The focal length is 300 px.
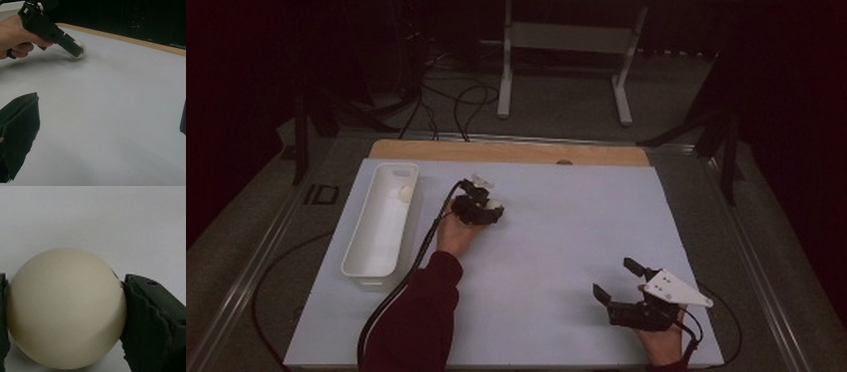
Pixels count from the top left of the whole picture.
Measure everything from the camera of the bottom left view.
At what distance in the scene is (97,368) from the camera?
11.5cm

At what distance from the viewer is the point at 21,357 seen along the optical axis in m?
0.109

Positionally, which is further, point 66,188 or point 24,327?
point 66,188

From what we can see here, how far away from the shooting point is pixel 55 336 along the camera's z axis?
0.072 m

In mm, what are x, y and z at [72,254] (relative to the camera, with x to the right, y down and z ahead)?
(-6, -7, 82)

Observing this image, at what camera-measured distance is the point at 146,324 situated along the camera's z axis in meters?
0.078

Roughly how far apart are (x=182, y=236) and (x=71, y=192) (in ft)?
0.196

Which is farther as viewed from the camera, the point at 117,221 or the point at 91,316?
the point at 117,221

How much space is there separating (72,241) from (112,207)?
1.23 inches

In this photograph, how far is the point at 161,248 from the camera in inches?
5.94

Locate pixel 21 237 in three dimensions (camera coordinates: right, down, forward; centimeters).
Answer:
(-3.3, -1.9, 13.5)

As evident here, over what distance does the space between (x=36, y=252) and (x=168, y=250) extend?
63 mm

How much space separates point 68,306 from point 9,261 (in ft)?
0.215

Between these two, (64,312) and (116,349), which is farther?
(116,349)

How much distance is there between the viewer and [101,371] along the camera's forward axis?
0.115 m

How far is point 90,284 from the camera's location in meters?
0.076

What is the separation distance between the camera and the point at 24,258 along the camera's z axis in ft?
0.429
